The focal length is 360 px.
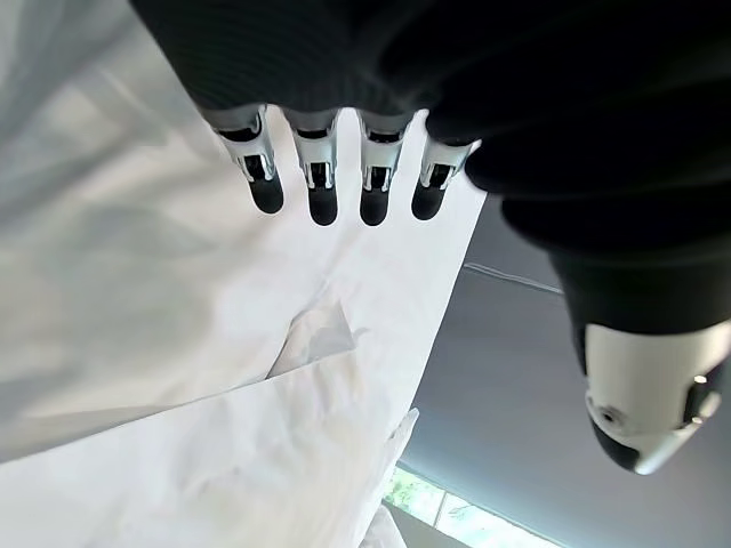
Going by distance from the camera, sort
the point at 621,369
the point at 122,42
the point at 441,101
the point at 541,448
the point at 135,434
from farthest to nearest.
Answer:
1. the point at 541,448
2. the point at 135,434
3. the point at 122,42
4. the point at 621,369
5. the point at 441,101

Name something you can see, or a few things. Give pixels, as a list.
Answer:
- folded duvet [230, 457]

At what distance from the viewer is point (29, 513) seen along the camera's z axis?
0.470 feet

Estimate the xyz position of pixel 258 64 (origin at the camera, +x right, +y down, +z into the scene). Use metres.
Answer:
(-0.020, -0.040, 0.063)

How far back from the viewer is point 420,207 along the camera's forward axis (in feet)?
0.570

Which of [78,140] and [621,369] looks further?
[78,140]

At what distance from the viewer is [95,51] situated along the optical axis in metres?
0.125

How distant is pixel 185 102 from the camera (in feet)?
0.506

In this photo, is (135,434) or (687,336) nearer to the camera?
(687,336)

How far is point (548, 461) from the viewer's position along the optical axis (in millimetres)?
1262

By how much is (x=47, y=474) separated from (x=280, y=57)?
7.37 inches

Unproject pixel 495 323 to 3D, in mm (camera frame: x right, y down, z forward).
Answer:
(463, 111, 1360)

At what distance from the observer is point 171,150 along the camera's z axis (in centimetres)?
15.9

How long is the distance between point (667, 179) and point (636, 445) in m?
0.107

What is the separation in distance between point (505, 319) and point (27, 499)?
1.367 m

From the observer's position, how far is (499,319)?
4.451 ft

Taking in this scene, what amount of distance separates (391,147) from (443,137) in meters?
0.072

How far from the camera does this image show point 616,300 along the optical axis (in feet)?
0.257
